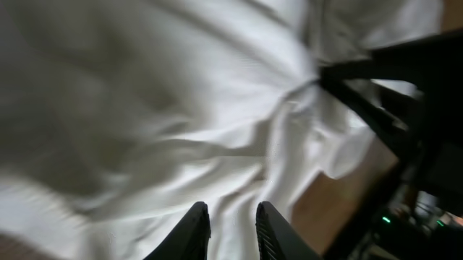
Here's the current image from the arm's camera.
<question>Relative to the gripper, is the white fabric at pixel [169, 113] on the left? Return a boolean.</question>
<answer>True</answer>
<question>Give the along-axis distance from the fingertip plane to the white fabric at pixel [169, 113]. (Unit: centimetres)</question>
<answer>3.5</answer>
